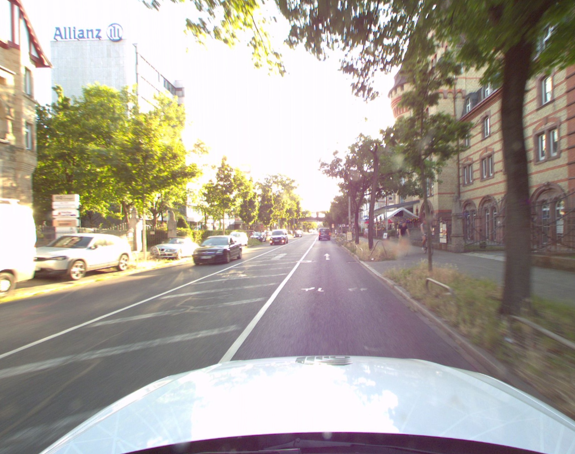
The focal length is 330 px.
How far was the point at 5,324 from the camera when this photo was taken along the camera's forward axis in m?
6.15

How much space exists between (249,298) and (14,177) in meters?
19.4

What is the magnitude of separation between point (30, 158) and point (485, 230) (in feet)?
108

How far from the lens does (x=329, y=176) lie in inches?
1144

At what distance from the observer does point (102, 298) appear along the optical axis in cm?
841

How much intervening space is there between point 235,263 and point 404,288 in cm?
1016

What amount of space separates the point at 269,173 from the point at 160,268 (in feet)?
193

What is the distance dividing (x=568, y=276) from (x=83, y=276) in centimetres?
1562

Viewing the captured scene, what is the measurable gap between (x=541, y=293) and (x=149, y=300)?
25.7 ft

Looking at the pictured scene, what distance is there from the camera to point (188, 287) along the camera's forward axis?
9.35 m

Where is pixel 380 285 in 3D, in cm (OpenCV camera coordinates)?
(255, 157, 885)

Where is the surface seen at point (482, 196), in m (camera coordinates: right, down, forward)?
(15.72, -2.45, 25.47)

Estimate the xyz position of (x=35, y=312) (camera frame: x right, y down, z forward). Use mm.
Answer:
(-4967, 1692, 7158)

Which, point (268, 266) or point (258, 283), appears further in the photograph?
point (268, 266)

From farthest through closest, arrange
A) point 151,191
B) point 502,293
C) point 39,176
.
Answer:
1. point 39,176
2. point 151,191
3. point 502,293

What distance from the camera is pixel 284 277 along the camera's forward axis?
10.9m

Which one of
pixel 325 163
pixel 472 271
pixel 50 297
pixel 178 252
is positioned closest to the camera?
pixel 50 297

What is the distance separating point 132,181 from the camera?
17.3 metres

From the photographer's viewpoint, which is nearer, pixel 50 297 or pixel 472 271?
pixel 50 297

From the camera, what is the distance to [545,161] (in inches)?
703

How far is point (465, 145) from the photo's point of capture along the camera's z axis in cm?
1005

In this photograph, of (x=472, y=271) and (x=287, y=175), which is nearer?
(x=472, y=271)

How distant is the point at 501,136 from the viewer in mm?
4773
